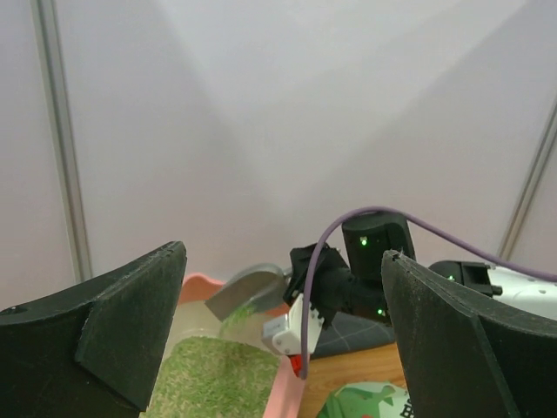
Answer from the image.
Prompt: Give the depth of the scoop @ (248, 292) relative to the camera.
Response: 21.2 inches

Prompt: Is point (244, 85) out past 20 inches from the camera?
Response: Yes

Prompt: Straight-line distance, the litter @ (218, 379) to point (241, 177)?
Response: 16.8 inches

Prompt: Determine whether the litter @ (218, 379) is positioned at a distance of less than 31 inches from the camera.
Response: Yes

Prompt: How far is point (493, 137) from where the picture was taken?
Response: 35.5 inches

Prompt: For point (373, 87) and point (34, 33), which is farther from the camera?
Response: Point (373, 87)

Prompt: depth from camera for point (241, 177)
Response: 31.3 inches

